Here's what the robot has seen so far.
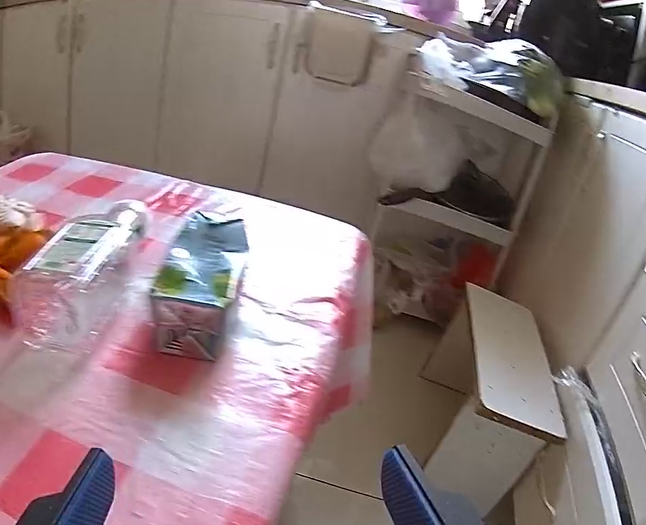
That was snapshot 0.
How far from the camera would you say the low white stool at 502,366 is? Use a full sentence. The range from the camera to the low white stool at 502,366 is 598mm.
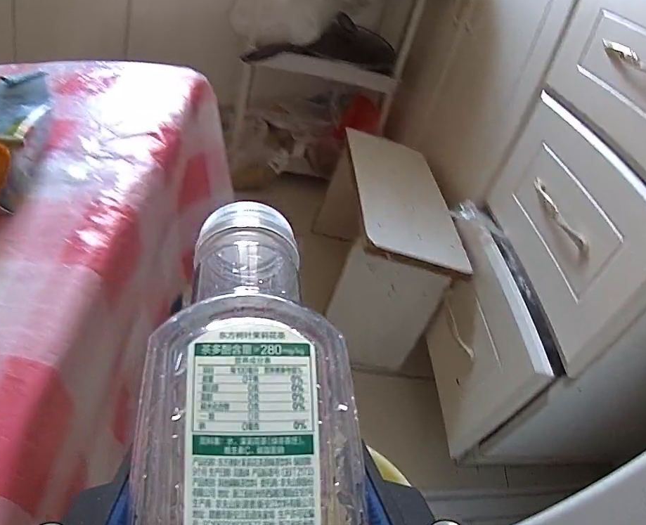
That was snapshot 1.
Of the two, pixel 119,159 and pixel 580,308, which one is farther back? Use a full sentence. Comparing how far pixel 119,159 and pixel 580,308 are from the camera, the farther is pixel 580,308.
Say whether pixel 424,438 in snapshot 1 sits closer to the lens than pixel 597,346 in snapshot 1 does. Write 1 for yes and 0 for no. 0
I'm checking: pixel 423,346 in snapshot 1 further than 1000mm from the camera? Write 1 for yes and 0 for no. 0
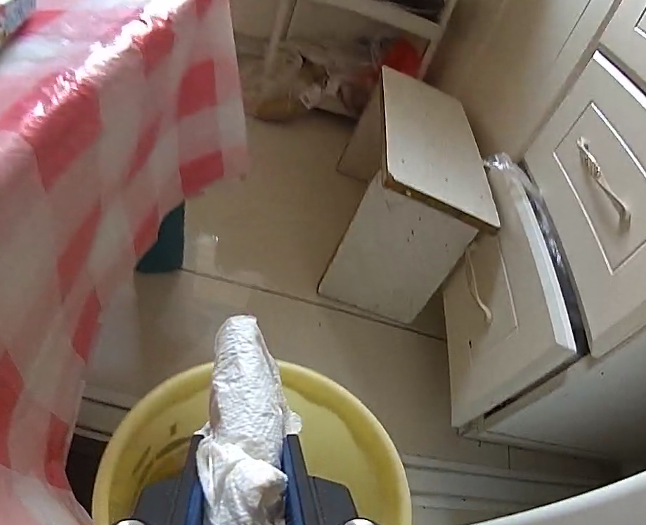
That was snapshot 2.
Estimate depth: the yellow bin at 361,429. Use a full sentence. The distance from the camera to the yellow bin at 361,429 is 277mm.
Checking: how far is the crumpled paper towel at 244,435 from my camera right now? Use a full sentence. Relative to the camera, the crumpled paper towel at 244,435 sits at a depth of 109mm.
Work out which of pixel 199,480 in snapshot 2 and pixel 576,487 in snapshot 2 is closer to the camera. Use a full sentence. Checking pixel 199,480 in snapshot 2 against pixel 576,487 in snapshot 2, the one with less depth is pixel 199,480 in snapshot 2.
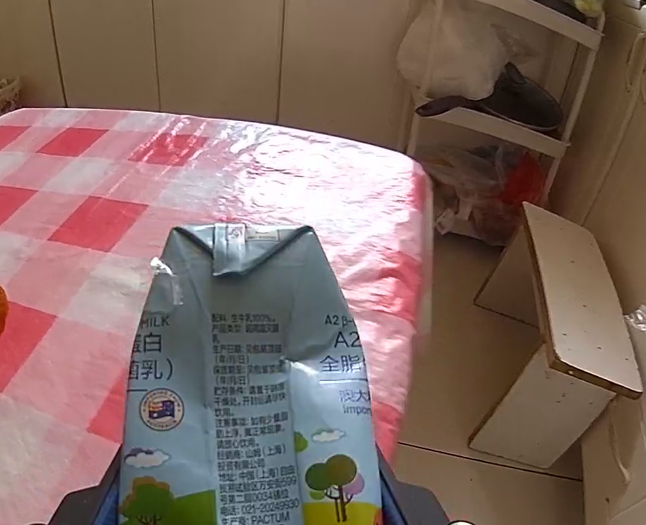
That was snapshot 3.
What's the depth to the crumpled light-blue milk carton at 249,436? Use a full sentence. The crumpled light-blue milk carton at 249,436 lies at roughly 80mm from the camera.
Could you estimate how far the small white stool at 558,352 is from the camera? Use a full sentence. The small white stool at 558,352 is at a depth of 434mm.
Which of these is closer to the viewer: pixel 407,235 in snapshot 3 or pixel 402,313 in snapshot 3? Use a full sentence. Weighing pixel 407,235 in snapshot 3 against pixel 402,313 in snapshot 3 for camera distance, the nearer is pixel 402,313 in snapshot 3.
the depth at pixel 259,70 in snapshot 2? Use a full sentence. The scene depth at pixel 259,70 in snapshot 2 is 904mm.
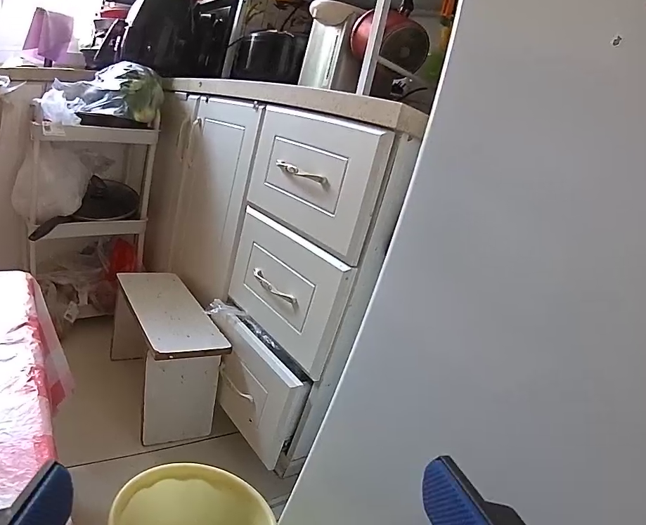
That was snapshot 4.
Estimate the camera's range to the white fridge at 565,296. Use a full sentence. From where the picture was taken, the white fridge at 565,296 is about 243mm away.
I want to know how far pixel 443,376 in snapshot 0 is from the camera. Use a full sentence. In camera coordinates, pixel 443,376 in snapshot 0 has a depth of 854mm.
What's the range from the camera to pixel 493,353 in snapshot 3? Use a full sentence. Measured from the camera, pixel 493,353 in snapshot 3 is 716mm away.
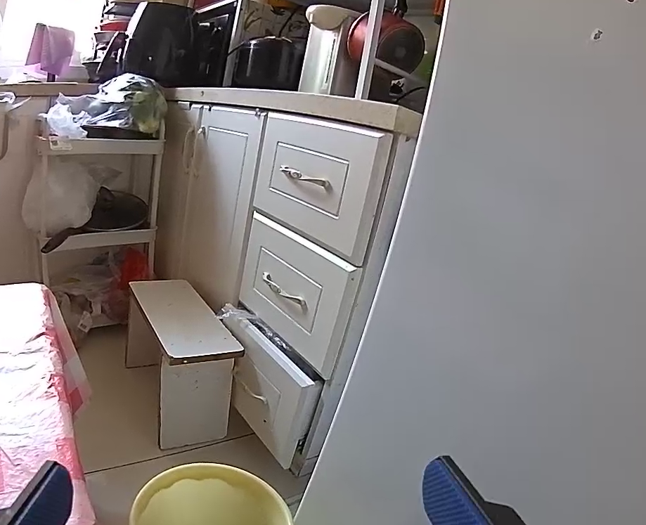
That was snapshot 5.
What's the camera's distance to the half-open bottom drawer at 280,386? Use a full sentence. Looking through the camera, the half-open bottom drawer at 280,386 is about 735mm away.
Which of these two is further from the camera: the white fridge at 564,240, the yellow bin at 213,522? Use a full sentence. Of the white fridge at 564,240 and the yellow bin at 213,522, the one sitting further away is the yellow bin.
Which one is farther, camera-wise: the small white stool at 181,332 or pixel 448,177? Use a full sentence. Comparing how far the small white stool at 181,332 and pixel 448,177 are from the camera, the farther is the small white stool at 181,332.
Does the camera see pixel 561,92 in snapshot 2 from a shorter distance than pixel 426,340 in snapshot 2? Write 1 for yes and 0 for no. 1
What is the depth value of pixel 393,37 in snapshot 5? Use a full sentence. The depth of pixel 393,37 in snapshot 5 is 823mm.
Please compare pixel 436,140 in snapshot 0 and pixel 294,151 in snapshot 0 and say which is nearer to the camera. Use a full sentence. When pixel 436,140 in snapshot 0 and pixel 294,151 in snapshot 0 are compared by distance to the camera, the closer is pixel 436,140 in snapshot 0.
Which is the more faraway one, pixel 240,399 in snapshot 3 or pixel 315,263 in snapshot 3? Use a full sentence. Between pixel 240,399 in snapshot 3 and pixel 315,263 in snapshot 3, the object deeper in the scene is pixel 315,263 in snapshot 3.
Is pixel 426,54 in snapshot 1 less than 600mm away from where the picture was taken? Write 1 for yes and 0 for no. 0
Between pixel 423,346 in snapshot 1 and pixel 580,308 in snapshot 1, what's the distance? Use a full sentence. Measured point to point, pixel 423,346 in snapshot 1 and pixel 580,308 in snapshot 1 are 346mm apart.
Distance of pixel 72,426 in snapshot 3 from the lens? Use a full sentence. The scene depth at pixel 72,426 in snapshot 3 is 142mm.
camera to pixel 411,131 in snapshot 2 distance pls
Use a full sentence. The distance from the camera to pixel 411,131 in snapshot 2 is 552mm.
